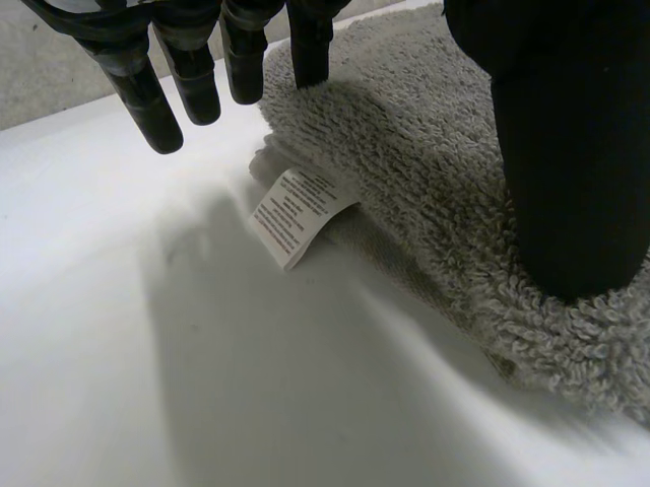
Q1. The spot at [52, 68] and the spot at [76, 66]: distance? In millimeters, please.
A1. 29 mm

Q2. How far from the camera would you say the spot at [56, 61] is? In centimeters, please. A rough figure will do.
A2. 53 cm

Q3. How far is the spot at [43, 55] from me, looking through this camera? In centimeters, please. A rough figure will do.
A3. 52 cm

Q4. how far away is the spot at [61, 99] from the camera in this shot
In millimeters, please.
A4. 554 mm

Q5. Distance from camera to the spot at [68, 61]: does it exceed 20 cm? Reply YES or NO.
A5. YES

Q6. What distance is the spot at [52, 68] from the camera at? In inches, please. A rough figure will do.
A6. 21 in

